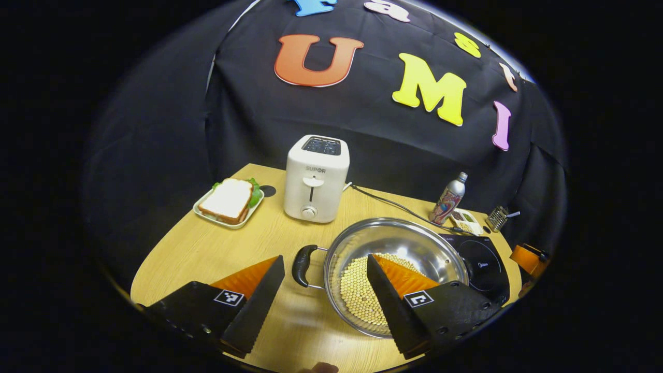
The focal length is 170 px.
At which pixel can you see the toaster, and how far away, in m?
[315,178], 0.286 m

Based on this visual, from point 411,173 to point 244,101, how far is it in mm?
718

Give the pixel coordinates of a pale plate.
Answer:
(200, 209)

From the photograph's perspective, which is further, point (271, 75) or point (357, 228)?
point (271, 75)

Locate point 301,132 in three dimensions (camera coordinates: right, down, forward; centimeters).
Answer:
(-10.2, -23.1, 54.9)

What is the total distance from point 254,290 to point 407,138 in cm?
65.1

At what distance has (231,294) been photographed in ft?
0.215

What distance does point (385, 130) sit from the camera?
543mm

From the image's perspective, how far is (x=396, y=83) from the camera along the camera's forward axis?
448 millimetres

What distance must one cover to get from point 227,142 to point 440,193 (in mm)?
953

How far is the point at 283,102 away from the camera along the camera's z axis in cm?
48.5

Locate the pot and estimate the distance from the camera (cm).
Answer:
(409, 243), 28.4 cm

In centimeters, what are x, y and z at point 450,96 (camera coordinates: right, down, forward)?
(49.5, -43.7, 43.6)

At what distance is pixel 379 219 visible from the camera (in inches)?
11.17

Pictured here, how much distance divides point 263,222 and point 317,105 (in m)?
0.455

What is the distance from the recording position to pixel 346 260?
250 mm

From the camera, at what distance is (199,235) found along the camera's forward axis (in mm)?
233

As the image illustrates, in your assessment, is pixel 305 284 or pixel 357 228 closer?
pixel 305 284

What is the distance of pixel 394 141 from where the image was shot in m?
0.560

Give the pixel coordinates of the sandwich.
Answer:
(227, 199)

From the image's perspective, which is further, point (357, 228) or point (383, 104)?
point (383, 104)

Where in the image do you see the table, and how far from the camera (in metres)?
(197, 248), 0.207 metres
